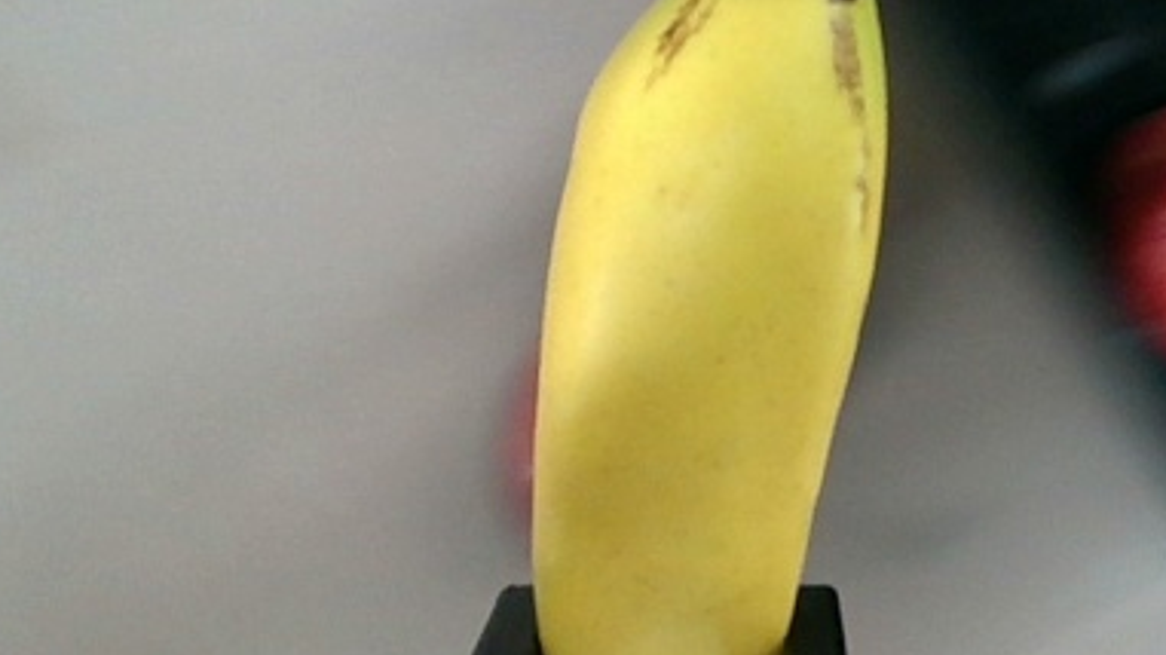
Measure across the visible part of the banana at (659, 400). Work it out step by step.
Physical size ≈ 3.0 cm
Opposite edges: (540, 382), (830, 428)
Size in the image = √((830 - 540)² + (428 - 382)²) = 294 px
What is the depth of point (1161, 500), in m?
0.399
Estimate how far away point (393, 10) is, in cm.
32.7
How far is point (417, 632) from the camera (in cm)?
39.7
